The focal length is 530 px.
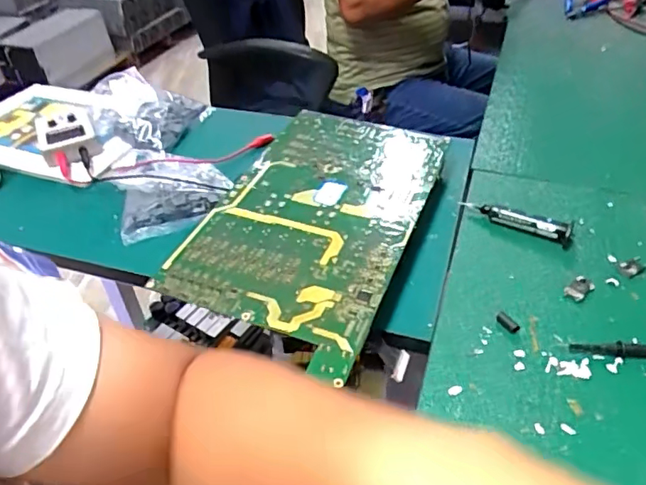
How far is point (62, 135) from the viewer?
66.4 centimetres

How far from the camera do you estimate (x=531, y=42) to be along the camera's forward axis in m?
0.91

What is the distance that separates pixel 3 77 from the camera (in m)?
2.09

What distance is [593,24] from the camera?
0.98 metres

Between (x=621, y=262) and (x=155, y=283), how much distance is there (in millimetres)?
433

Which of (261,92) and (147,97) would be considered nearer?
(147,97)

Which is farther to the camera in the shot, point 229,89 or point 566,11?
point 229,89

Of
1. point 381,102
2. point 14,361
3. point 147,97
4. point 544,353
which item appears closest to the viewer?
point 14,361

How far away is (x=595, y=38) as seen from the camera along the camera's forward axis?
3.047ft

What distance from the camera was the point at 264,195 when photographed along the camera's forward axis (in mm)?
555

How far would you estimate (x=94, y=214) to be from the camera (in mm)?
607

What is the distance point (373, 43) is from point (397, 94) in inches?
5.58

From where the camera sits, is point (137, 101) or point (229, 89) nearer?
point (137, 101)

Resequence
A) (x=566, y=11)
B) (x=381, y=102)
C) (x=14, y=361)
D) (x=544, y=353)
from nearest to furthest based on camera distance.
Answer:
(x=14, y=361)
(x=544, y=353)
(x=566, y=11)
(x=381, y=102)

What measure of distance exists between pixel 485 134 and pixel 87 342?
57.3 centimetres

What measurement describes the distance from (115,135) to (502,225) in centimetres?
51.0

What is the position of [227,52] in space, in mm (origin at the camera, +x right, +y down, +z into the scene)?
(-229, -455, 1259)

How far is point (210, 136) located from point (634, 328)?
56.2cm

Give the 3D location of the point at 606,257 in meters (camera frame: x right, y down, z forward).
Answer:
(0.273, 0.014, 0.516)

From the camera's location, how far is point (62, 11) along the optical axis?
2309mm

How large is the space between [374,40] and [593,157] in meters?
0.67

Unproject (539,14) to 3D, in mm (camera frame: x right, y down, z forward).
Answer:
(418, -442, 1035)

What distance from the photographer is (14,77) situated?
206.4 cm
